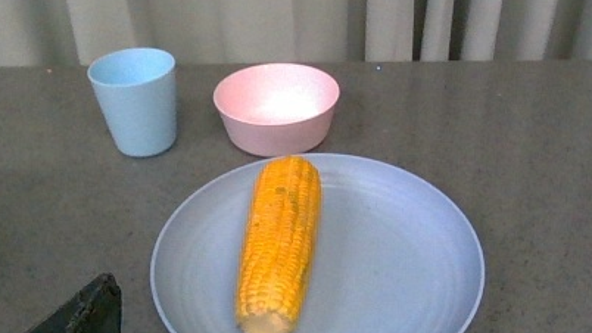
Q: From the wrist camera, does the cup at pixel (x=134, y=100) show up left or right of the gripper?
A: left
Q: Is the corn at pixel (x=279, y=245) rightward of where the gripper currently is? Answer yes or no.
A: no
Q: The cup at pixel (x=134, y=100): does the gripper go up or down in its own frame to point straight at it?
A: down
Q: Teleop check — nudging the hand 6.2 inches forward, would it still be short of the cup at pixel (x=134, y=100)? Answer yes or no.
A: yes
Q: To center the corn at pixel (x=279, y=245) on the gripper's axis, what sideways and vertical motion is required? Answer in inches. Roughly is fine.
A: 1 inch left, 7 inches down
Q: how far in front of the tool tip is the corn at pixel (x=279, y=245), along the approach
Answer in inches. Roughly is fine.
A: 9 inches
